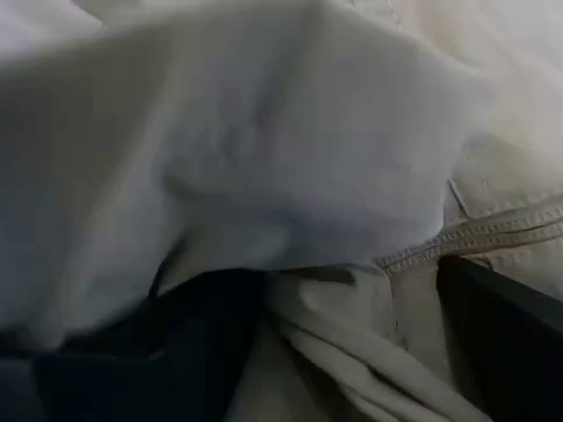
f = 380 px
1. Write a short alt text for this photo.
Close-up of crumpled pale fabric with stitched seams and dark shapes near the lower edges.
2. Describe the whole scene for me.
This is a dim close-up of rumpled, pale cloth. A blurry grey-white fold hangs across the upper part, and cream fabric with stitched seams shows on the right. Dark shapes, probably parts of the gripper, reach in near the bottom left and the right edge.
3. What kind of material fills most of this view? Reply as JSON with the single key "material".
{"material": "fabric"}
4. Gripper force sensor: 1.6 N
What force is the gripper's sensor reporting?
The gripper's force sensor is reporting 1.6 N.
5. Say whether the beige-grey garment @ (x=330, y=292) sits closer to the lens than pixel (x=245, y=28) does.
No
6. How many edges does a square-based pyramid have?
A square-based pyramid has eight edges.
